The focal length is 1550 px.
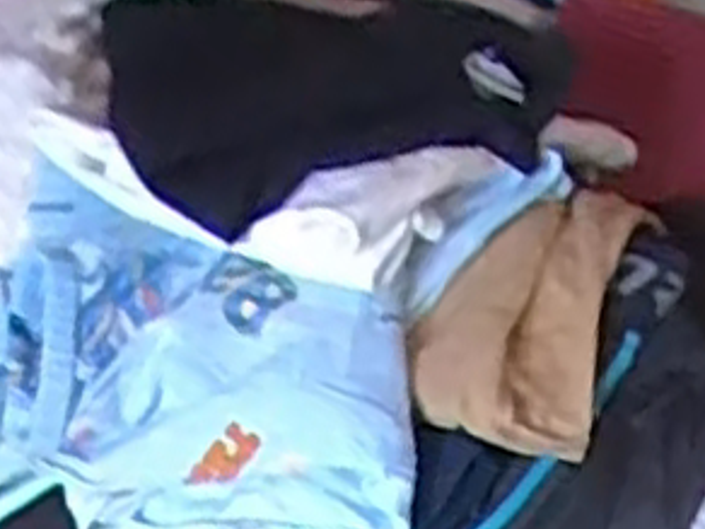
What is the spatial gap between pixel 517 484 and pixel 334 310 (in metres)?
0.101

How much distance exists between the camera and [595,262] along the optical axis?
627 millimetres

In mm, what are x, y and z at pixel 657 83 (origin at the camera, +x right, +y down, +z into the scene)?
(154, -91, 784)

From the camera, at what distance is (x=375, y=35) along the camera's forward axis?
68.7cm

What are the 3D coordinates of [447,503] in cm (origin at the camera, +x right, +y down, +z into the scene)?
(3.6, 9.0, 58.0)

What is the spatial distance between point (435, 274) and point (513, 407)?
2.72 inches

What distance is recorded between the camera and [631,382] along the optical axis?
625 mm

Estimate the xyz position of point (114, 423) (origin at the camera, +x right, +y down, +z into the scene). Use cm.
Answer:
(-9.2, 6.1, 59.6)

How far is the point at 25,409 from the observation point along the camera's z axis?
0.600 metres

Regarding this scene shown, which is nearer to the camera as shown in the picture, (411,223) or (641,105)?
(411,223)

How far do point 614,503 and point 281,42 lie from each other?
0.290 meters

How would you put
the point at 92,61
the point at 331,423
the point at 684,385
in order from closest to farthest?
1. the point at 331,423
2. the point at 684,385
3. the point at 92,61

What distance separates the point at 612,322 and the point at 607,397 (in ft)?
0.100

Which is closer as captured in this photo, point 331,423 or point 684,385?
point 331,423

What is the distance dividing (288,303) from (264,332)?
15mm

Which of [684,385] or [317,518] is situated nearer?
[317,518]

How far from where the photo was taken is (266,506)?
56.7 cm

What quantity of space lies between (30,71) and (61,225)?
0.078 metres

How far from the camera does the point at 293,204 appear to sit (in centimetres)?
59.7

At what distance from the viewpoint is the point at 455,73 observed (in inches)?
24.85

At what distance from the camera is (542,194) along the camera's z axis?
2.136 ft

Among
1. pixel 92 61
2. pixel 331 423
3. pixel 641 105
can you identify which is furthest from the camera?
pixel 641 105

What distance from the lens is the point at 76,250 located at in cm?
60.9
